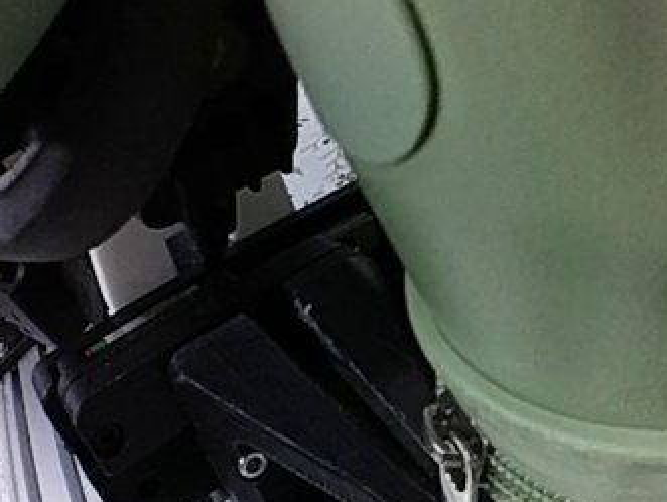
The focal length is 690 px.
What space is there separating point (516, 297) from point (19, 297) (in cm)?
23.1

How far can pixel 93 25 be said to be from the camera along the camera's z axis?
0.284 feet

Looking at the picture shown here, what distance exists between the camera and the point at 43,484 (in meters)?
0.356

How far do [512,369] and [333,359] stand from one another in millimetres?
70

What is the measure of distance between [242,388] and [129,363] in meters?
0.025

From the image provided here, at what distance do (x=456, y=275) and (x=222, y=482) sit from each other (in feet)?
0.400

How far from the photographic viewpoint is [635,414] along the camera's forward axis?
0.192 ft

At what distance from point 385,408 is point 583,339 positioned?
70 millimetres

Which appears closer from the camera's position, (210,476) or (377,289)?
(377,289)

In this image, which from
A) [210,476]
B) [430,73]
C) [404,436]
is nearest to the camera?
[430,73]

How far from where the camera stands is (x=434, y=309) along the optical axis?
0.071 metres

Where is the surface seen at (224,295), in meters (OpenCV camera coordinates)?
(-0.023, 0.009, 0.145)

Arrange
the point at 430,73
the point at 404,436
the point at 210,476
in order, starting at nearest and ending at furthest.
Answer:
the point at 430,73 < the point at 404,436 < the point at 210,476

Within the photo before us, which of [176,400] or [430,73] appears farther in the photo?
[176,400]

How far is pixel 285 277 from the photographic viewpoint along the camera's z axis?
0.480 ft

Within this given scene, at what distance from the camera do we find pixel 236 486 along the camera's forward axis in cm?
14.8

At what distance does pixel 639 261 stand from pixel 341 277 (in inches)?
3.78

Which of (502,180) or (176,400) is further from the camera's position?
(176,400)

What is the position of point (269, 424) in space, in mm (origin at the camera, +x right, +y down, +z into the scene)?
(-12, 31, 121)

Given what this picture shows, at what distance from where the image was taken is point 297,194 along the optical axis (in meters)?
0.434

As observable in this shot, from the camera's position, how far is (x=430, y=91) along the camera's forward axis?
4.6 cm

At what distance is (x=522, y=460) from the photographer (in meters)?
0.073

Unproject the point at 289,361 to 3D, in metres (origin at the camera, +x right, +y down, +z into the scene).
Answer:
(-0.009, 0.021, 0.130)
